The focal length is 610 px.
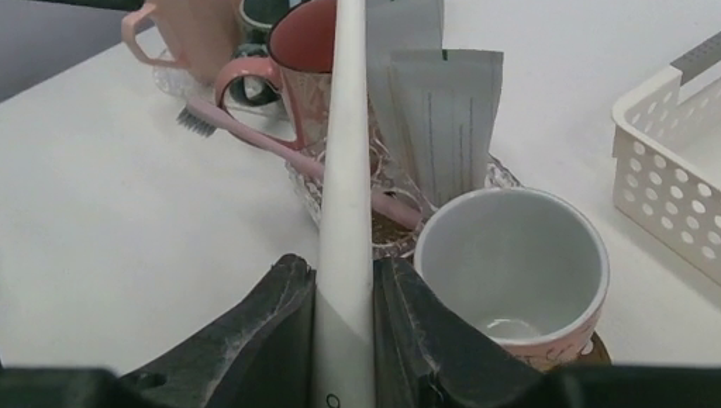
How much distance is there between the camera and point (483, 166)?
0.995 ft

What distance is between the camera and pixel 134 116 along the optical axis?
0.58 m

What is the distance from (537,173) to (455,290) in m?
0.18

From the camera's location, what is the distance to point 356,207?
0.13m

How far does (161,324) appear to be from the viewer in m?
0.42

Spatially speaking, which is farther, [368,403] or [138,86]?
[138,86]

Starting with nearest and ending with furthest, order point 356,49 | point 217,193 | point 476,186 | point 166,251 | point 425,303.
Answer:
point 425,303
point 356,49
point 476,186
point 166,251
point 217,193

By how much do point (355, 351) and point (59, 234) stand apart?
45.5 centimetres

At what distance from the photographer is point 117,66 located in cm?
64.1

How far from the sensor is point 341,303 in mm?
119

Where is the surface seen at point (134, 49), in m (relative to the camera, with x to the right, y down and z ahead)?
(-0.192, -0.131, 0.511)

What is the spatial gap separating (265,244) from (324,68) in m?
0.14

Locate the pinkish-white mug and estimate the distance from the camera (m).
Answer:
(183, 18), 0.513 m

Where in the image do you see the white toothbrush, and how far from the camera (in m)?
(344,118), 0.141 m

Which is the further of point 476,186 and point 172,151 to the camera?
point 172,151

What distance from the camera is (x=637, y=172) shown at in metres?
0.38

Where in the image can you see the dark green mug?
(269,4)

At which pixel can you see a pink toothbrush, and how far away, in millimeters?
[282, 147], 329 millimeters

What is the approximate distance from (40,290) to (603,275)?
0.41 meters

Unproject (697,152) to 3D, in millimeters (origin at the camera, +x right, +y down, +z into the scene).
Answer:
(245, -37, 441)

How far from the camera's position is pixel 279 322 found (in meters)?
0.09
